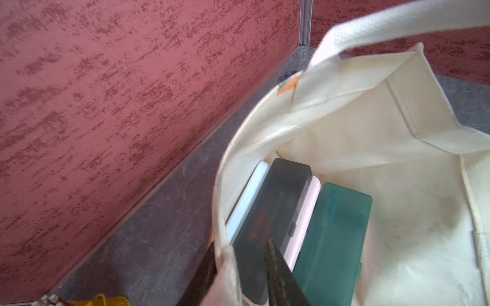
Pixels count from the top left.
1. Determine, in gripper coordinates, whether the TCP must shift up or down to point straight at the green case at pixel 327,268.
Down
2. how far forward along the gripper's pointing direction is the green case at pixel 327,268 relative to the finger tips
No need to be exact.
3 inches
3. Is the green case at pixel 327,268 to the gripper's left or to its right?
Right
